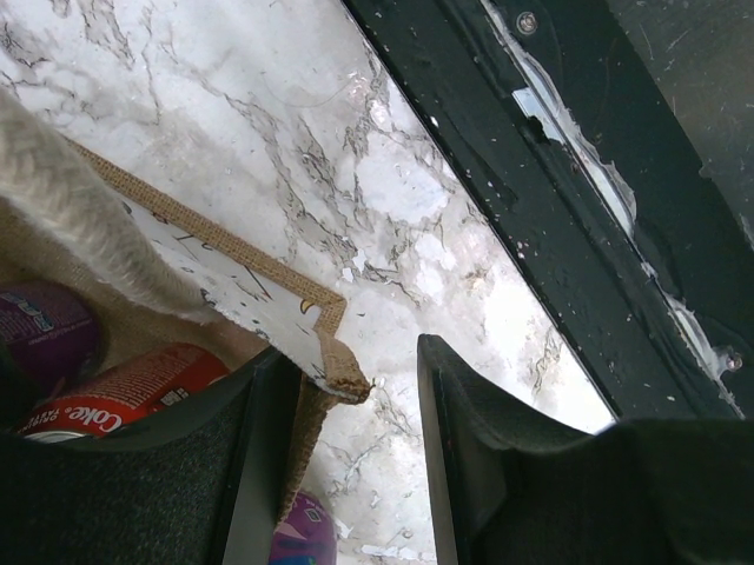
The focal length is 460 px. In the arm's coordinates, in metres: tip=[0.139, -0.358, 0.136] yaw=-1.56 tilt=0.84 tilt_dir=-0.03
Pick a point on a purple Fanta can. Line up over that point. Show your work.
Purple Fanta can: at (51, 332)
Going straight down, the gripper lands at: (357, 312)
Offset right in the image ≈ -0.139 m
Offset up in the image ≈ -0.002 m
Image right, in the arm's axes = (cos(yaw), sin(yaw)) = (cos(-1.56), sin(-1.56)) = (0.011, -1.000)
Image up, in the arm's axes = (-sin(yaw), cos(yaw)) = (1.000, 0.011)
Move = offset right × image right + offset up × image up = -0.139 × (0.011, -1.000) + (-0.002) × (1.000, 0.011) = (-0.004, 0.139) m
New position = tip + move = (0.139, -0.358) + (-0.004, 0.139) = (0.135, -0.219) m
Distance to move = √((-0.004)² + 0.139²) = 0.139 m
Lined up before the move (within 0.02 m)? 0.139 ≥ 0.02, so no
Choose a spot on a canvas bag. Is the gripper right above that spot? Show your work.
Canvas bag: at (55, 256)
Going straight down, the gripper lands at: (357, 312)
Offset right in the image ≈ -0.161 m
Offset up in the image ≈ 0.033 m
Image right, in the arm's axes = (cos(yaw), sin(yaw)) = (cos(-1.56), sin(-1.56)) = (0.011, -1.000)
Image up, in the arm's axes = (-sin(yaw), cos(yaw)) = (1.000, 0.011)
Move = offset right × image right + offset up × image up = -0.161 × (0.011, -1.000) + 0.033 × (1.000, 0.011) = (0.031, 0.161) m
New position = tip + move = (0.139, -0.358) + (0.031, 0.161) = (0.170, -0.197) m
Distance to move = √(0.031² + 0.161²) = 0.164 m
Lined up (within 0.02 m)? 0.164 ≥ 0.02, so no
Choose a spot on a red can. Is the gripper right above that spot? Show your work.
Red can: at (153, 381)
Going straight down, the gripper lands at: (357, 312)
Offset right in the image ≈ -0.081 m
Offset up in the image ≈ -0.019 m
Image right, in the arm's axes = (cos(yaw), sin(yaw)) = (cos(-1.56), sin(-1.56)) = (0.011, -1.000)
Image up, in the arm's axes = (-sin(yaw), cos(yaw)) = (1.000, 0.011)
Move = offset right × image right + offset up × image up = -0.081 × (0.011, -1.000) + (-0.019) × (1.000, 0.011) = (-0.020, 0.081) m
New position = tip + move = (0.139, -0.358) + (-0.020, 0.081) = (0.119, -0.277) m
Distance to move = √((-0.020)² + 0.081²) = 0.083 m
Lined up (within 0.02 m)? 0.083 ≥ 0.02, so no
